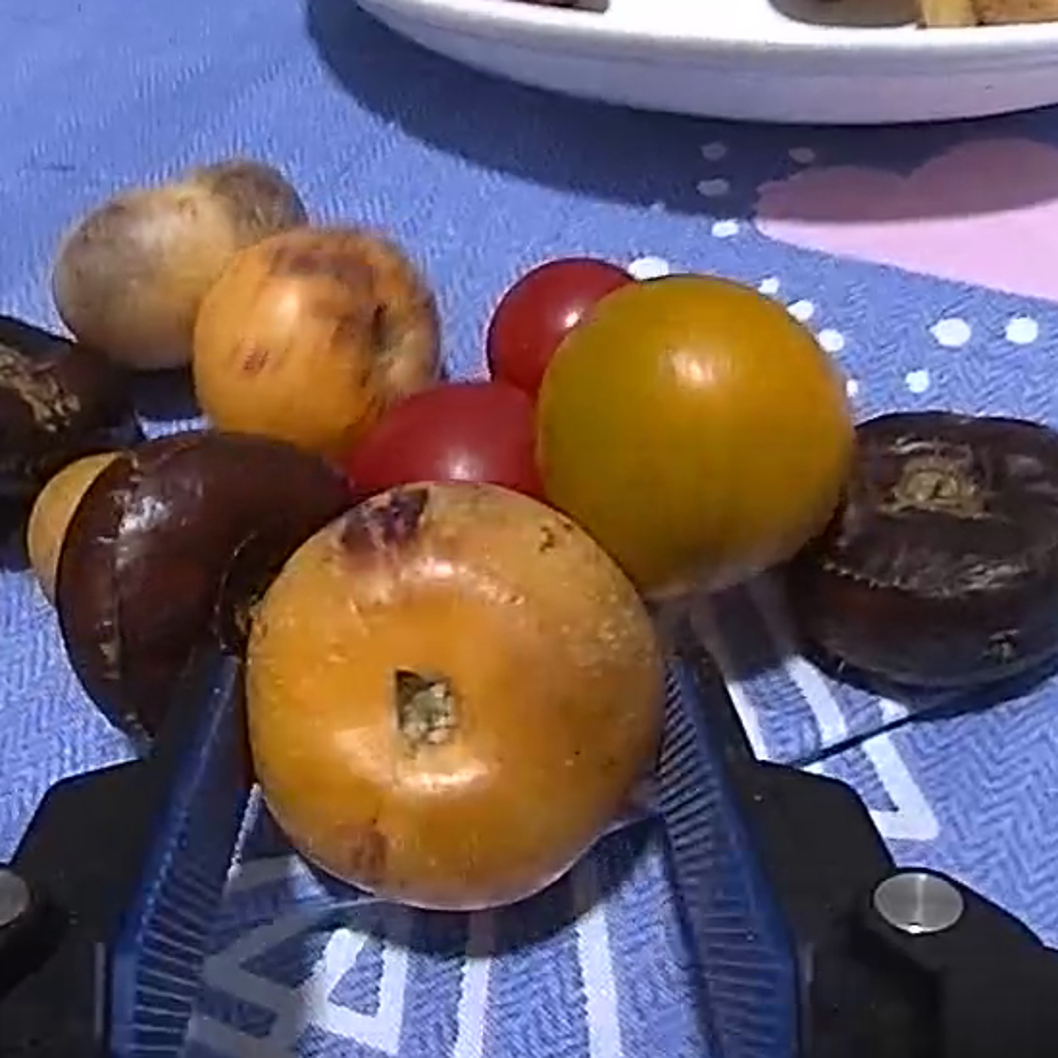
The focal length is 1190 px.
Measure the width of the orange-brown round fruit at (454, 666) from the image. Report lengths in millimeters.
around 41 mm
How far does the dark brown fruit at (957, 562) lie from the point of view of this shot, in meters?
around 0.130 m
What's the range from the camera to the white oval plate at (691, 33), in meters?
around 0.188 m
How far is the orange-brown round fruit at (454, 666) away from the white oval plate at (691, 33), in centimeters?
around 12.1 cm
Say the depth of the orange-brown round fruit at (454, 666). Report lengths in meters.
around 0.109 m
